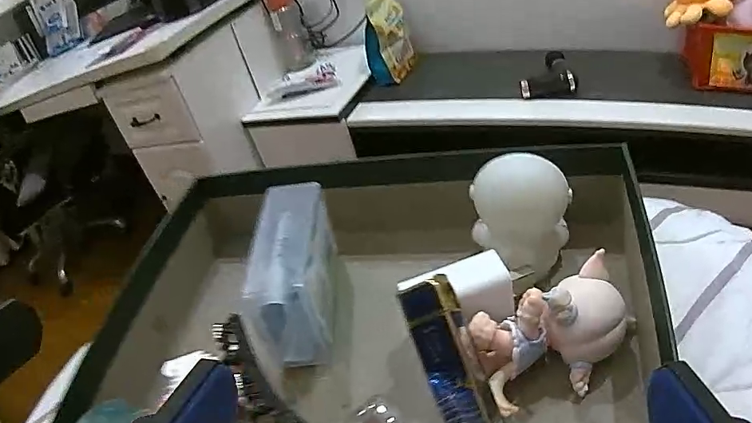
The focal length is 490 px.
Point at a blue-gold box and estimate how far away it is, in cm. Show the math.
Position in the image: (456, 373)
Opposite edges: (427, 381), (477, 361)
Size in pixels = √((477 − 427)² + (381 − 361)²) = 54 px
Real size ≈ 2.1 cm
Distance from the camera = focal length × real size / size in pixels = 490 × 2.1 / 54 = 19.1 cm
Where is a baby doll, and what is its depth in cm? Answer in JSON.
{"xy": [568, 318], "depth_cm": 19.1}
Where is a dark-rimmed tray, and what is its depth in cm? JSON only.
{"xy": [640, 238], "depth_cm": 21.4}
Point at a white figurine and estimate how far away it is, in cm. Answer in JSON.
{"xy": [520, 211], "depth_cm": 22.9}
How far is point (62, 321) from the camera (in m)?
1.334
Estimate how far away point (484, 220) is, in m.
0.244
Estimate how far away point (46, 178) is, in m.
1.308
